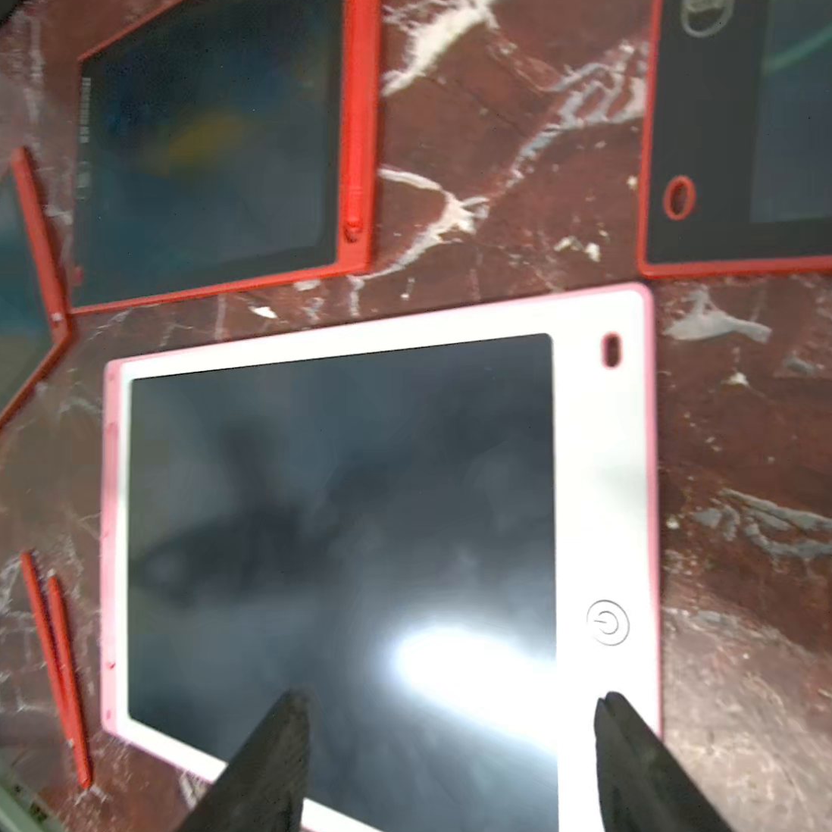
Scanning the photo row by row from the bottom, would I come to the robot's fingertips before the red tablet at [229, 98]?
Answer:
Yes
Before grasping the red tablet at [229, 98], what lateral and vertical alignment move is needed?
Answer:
Left: 4.1 in and up: 4.3 in
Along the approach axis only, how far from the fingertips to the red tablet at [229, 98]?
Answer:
8.5 in
